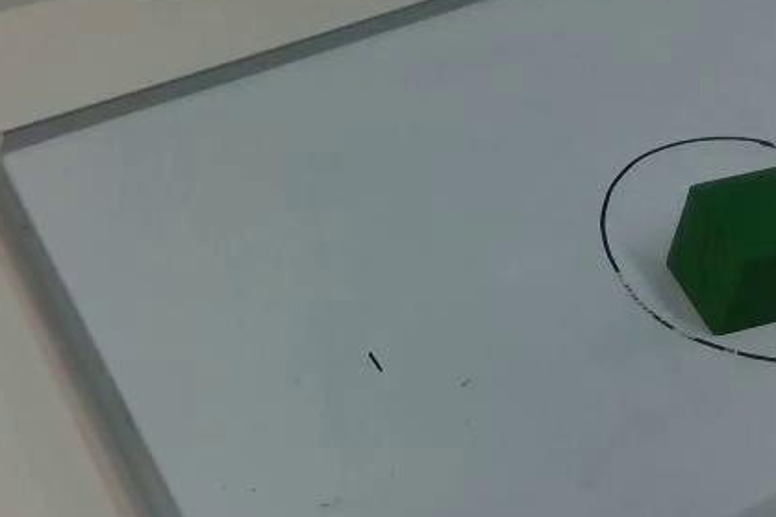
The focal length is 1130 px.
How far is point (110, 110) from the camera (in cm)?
63.2
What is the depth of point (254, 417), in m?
0.489
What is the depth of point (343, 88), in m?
0.644
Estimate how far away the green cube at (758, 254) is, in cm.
50.4
